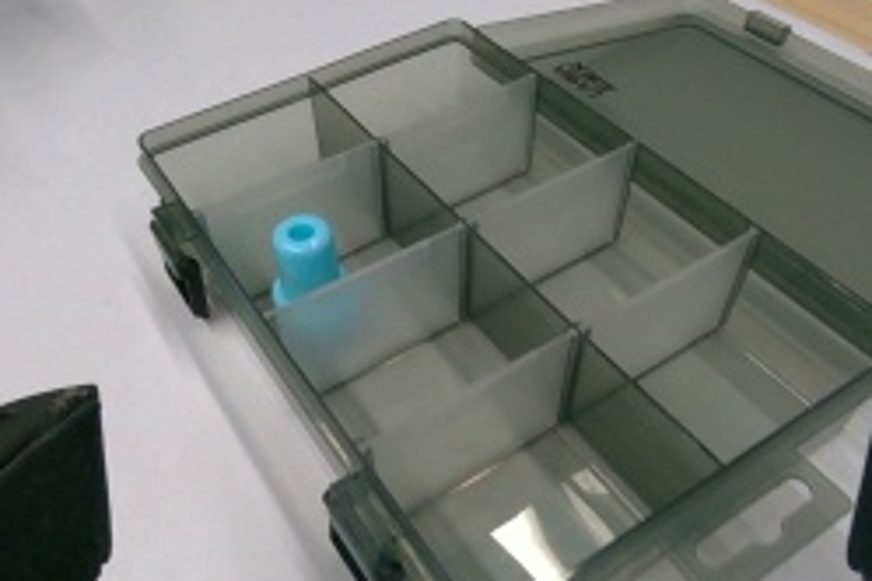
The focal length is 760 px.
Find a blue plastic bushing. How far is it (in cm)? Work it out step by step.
Pixel: (306, 260)
Edge pixels: (278, 259), (337, 259)
Apparent span = 337 - 278 = 59 px
Actual span ~ 1.7 cm
Distance = focal length * actual span / apparent span = 760 * 1.7 / 59 = 21.9 cm
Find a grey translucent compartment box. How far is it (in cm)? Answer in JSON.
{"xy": [782, 190], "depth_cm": 27.0}
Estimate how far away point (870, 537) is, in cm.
8.0
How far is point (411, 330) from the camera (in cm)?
23.0
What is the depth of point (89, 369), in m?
0.241
